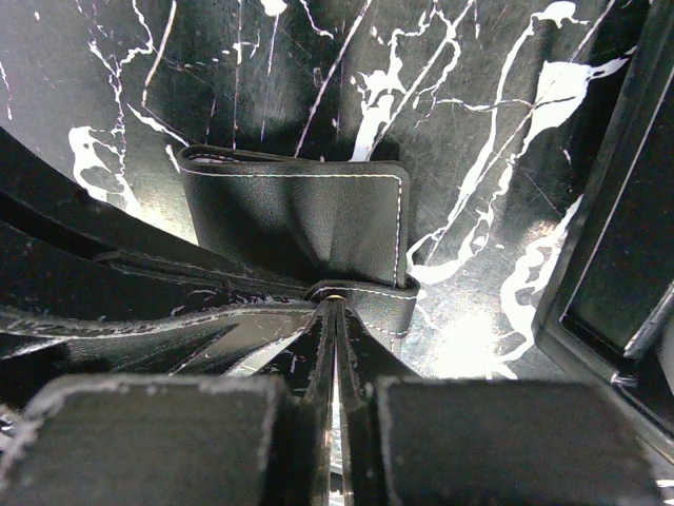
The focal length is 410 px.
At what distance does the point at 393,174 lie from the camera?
121 mm

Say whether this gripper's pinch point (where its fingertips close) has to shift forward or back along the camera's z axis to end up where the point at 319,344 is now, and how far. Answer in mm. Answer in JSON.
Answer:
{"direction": "back", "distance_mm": 46}

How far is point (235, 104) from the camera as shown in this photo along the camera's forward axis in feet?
0.422

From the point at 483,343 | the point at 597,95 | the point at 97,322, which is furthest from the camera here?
the point at 483,343

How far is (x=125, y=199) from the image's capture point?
16.3cm

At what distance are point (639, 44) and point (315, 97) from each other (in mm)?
79

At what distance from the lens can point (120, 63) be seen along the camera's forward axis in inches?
5.02

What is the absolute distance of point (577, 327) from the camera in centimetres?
11.2

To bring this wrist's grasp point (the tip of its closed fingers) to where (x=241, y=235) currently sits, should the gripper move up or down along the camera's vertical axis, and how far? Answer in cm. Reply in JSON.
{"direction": "up", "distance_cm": 2.7}

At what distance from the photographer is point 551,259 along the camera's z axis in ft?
0.467

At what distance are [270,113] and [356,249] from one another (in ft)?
0.168

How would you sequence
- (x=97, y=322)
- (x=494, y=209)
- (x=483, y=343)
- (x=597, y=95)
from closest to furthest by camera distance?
1. (x=97, y=322)
2. (x=597, y=95)
3. (x=494, y=209)
4. (x=483, y=343)

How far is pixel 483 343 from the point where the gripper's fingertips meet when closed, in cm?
7.0

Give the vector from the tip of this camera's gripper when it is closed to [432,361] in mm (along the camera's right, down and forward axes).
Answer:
(43, 28, 39)

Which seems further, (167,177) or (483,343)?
(483,343)

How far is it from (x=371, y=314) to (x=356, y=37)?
0.296 feet

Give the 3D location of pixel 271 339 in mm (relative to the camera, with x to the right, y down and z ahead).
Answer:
(-24, 28, 142)

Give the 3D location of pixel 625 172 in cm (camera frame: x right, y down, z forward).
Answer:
(5.9, -1.8, 8.5)

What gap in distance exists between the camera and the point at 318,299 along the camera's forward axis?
0.474 feet

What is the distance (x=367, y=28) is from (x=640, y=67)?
64 mm

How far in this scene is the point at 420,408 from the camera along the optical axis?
38mm

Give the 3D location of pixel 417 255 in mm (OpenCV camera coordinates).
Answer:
(28, -1, 152)

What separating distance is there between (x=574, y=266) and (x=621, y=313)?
0.051 ft

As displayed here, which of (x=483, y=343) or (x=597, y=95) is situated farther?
(x=483, y=343)

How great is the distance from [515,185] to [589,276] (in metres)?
0.038

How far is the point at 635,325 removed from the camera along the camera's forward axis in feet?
0.326

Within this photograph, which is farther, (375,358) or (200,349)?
(200,349)
